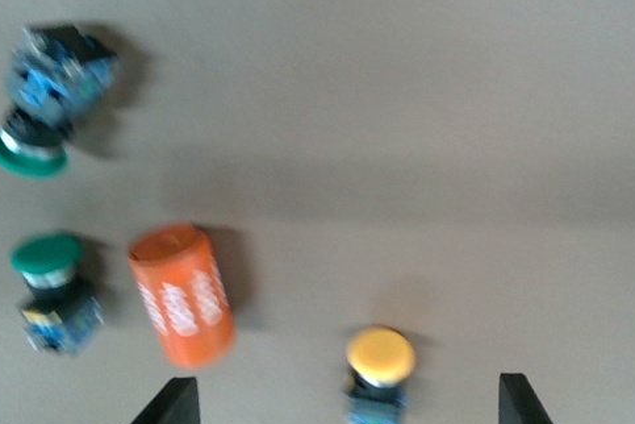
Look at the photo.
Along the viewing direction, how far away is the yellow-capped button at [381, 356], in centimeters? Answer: 31.4
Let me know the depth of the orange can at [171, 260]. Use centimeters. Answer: 28.8
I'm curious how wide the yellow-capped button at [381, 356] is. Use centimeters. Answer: 3.9
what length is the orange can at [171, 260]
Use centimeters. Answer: 8.9
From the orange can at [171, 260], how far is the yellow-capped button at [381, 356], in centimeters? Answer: 13.7
